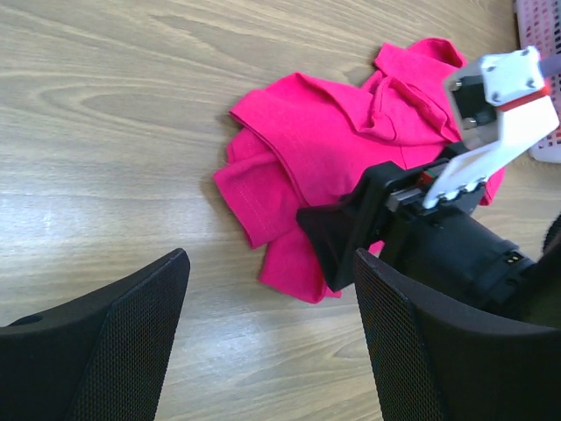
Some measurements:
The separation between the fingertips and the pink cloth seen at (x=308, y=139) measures 16 centimetres.
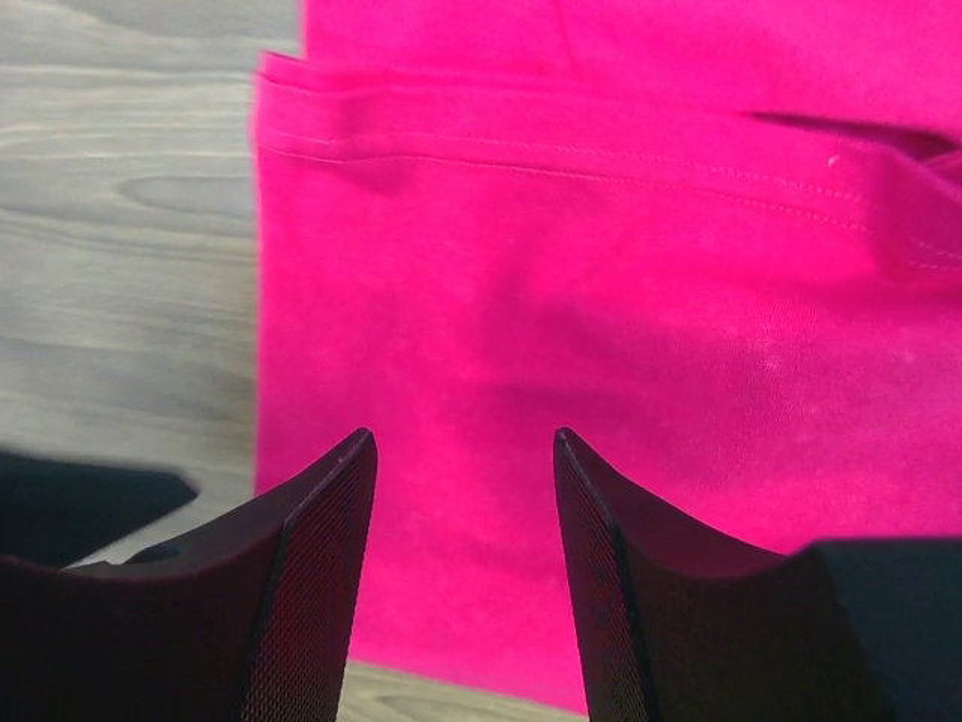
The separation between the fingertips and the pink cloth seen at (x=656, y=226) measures 8 centimetres.
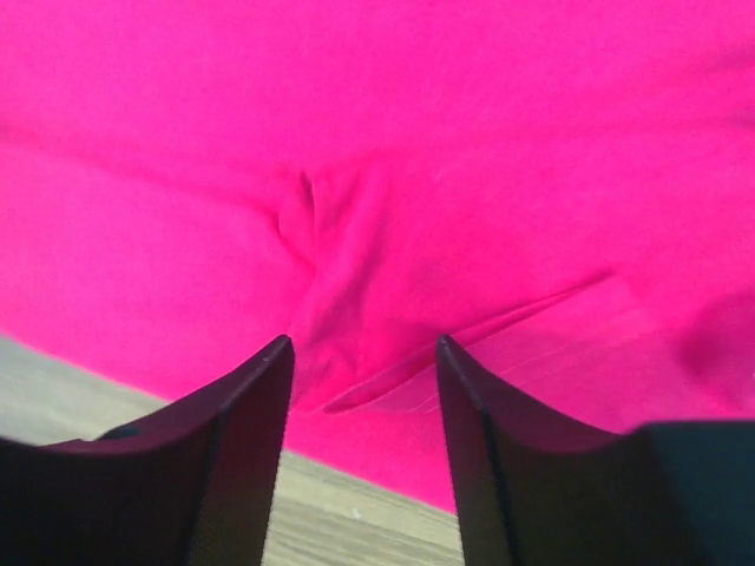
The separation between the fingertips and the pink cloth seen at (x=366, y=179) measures 8 centimetres.
